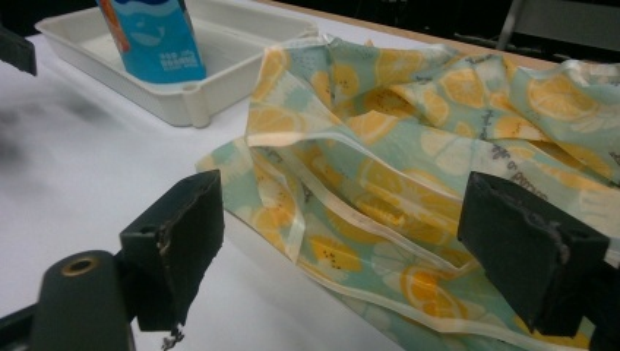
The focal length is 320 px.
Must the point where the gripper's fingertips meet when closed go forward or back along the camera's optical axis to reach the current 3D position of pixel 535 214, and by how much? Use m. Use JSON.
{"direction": "back", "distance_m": 0.044}

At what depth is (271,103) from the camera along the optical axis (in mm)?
155

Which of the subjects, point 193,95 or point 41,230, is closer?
point 41,230

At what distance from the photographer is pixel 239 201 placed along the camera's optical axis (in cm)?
18.8

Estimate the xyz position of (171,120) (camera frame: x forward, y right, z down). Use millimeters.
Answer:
(284, -123, -49)

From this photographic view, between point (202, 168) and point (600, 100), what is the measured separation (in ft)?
0.905

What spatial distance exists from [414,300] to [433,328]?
1.6 centimetres

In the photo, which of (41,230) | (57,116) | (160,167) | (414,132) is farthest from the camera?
(57,116)

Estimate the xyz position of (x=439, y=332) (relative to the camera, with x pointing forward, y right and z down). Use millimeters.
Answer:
(138, 57, 69)

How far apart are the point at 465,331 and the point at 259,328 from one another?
94mm

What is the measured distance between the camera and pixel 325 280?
151 mm

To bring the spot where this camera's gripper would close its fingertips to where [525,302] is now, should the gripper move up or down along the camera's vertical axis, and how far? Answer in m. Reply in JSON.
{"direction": "down", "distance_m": 0.022}

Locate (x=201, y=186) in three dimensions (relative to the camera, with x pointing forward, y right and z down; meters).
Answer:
(0.083, -0.028, 0.003)

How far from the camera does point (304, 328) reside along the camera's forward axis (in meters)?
0.156

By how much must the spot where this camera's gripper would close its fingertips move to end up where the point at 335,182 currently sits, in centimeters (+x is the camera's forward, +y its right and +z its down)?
(5.6, 0.5, -0.3)

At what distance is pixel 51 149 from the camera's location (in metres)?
0.271

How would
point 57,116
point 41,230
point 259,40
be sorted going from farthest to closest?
point 259,40
point 57,116
point 41,230

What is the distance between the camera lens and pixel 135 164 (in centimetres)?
25.3

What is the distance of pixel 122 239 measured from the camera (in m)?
0.062

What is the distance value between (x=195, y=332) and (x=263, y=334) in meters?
0.034

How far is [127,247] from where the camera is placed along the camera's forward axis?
0.063m

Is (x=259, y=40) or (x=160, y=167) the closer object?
(x=160, y=167)

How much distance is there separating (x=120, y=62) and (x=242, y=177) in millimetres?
320

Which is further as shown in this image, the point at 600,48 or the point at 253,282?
the point at 600,48

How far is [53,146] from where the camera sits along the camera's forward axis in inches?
10.79

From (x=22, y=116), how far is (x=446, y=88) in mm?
401

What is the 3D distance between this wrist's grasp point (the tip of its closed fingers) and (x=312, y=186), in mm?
69
